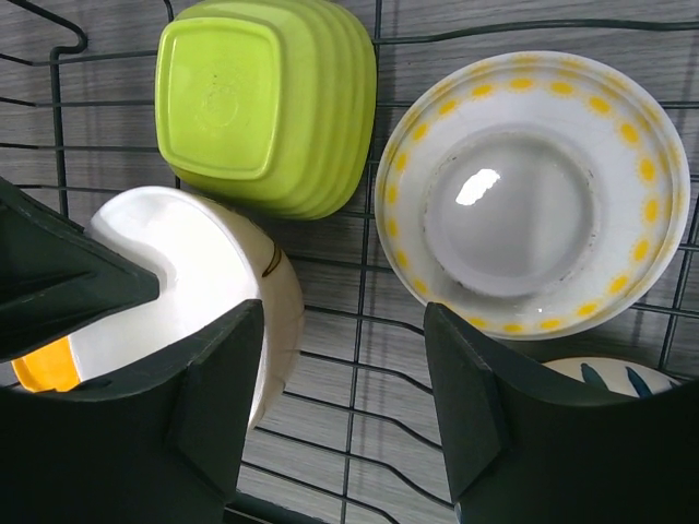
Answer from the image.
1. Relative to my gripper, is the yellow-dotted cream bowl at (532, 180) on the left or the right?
right
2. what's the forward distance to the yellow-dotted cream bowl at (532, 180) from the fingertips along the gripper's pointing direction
1.9cm
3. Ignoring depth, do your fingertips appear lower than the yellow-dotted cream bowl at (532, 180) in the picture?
yes
